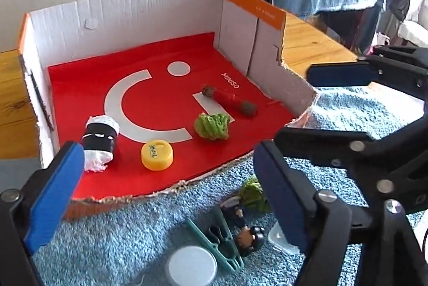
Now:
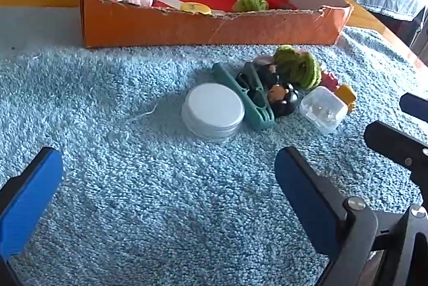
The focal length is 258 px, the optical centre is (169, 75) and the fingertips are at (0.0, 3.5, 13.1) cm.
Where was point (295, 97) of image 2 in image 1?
[261, 235]
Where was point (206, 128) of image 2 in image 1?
out of view
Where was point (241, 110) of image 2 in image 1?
[214, 266]
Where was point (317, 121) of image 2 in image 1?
[283, 246]
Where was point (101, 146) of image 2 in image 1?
out of view
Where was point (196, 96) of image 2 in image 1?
[174, 265]
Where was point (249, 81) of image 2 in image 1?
[219, 232]
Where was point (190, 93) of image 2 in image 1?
[169, 261]
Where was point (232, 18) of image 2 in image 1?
[195, 164]
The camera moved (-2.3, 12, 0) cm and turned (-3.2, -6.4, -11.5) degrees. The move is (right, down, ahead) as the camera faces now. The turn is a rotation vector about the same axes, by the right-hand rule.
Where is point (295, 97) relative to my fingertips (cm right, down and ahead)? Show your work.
Match in image 1: (261, 235)
Lens distortion: too large to triangulate
Depth by eye: about 16.7 cm
Right of the camera: about 8.9 cm
Down from the camera: about 1.5 cm
Offset = (right, down, depth) - fingertips = (8.9, 1.5, 16.7) - (0.0, 3.5, 13.1) = (8.9, -2.0, 3.6) cm
If I closed now, would that point be between the fingertips? no
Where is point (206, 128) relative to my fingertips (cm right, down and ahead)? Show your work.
Match in image 1: out of view, so can't triangulate
Depth by eye: about 15.0 cm
Right of the camera = (x - centre x) * depth / focal length = (206 - 169) * 15.0 / 258 = 2.2 cm
Down from the camera = (y - centre y) * depth / focal length = (128 - 75) * 15.0 / 258 = 3.1 cm
Offset = (right, down, depth) - fingertips = (2.2, 3.1, 15.0) - (0.0, 3.5, 13.1) = (2.2, -0.4, 1.9) cm
If I closed now, would that point be between the fingertips? no
